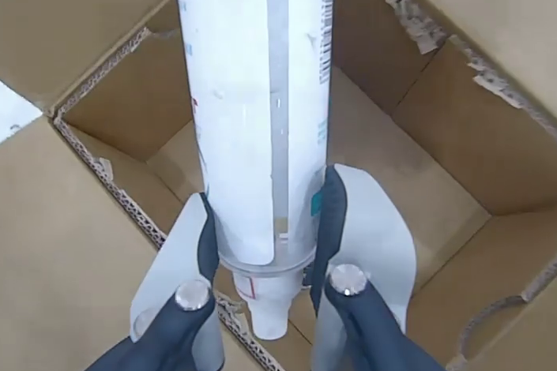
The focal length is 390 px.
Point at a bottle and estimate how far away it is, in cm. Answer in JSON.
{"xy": [254, 94], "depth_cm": 9.1}
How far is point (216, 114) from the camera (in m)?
0.10
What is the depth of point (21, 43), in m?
0.24
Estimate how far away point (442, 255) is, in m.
0.37
